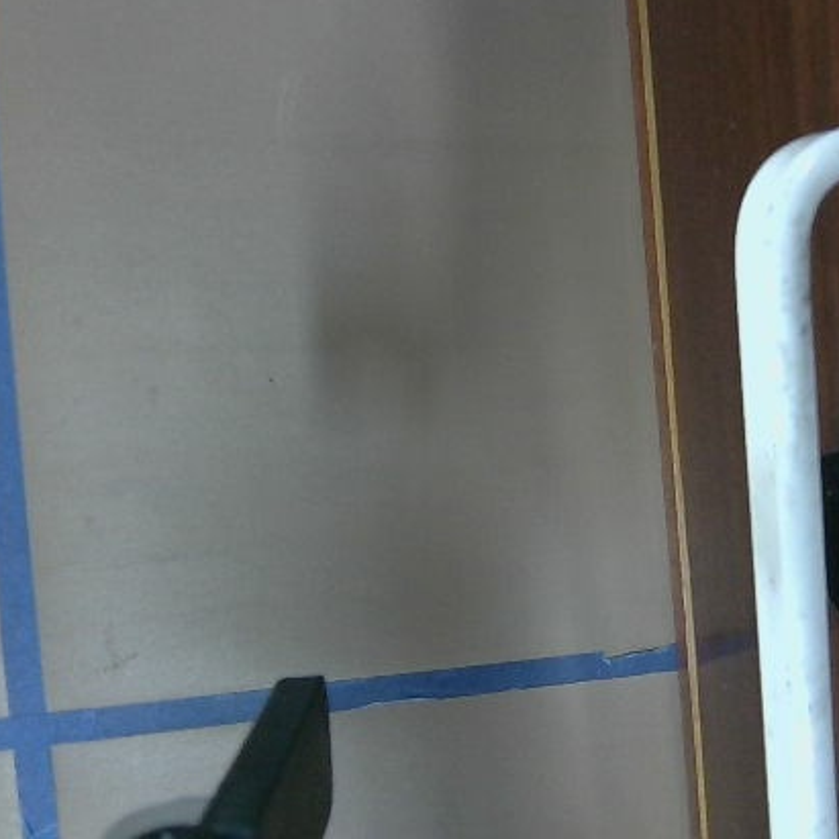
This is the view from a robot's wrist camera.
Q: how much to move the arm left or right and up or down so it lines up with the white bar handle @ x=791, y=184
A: Translate 27 millimetres right and 85 millimetres up.
